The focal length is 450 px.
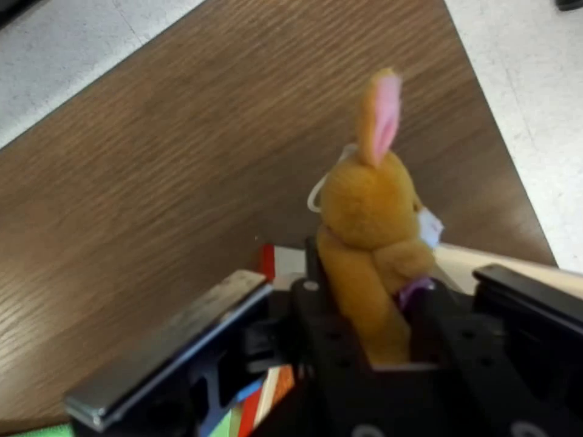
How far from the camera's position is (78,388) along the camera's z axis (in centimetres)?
8.6

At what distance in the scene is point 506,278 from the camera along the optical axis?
0.127 m

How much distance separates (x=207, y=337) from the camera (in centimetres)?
10.1

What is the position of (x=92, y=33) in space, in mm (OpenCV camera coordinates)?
(-390, -363, 857)

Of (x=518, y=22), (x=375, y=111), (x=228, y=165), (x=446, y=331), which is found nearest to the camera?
(x=446, y=331)

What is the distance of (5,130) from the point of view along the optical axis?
2.951 ft

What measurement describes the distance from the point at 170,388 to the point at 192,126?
17.6 centimetres

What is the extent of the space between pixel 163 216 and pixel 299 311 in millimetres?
161

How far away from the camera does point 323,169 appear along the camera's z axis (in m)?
0.257

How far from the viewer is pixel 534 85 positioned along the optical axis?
106.7 cm

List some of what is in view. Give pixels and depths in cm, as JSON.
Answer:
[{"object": "brown toy", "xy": [366, 206], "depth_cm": 13.5}]

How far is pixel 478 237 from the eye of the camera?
286 mm

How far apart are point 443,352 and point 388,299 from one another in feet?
0.101

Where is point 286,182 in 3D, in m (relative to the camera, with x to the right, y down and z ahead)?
(-0.003, -0.021, 0.257)

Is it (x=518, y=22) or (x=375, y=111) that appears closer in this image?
(x=375, y=111)

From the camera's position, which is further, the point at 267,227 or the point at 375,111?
the point at 267,227

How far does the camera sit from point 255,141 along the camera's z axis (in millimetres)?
246
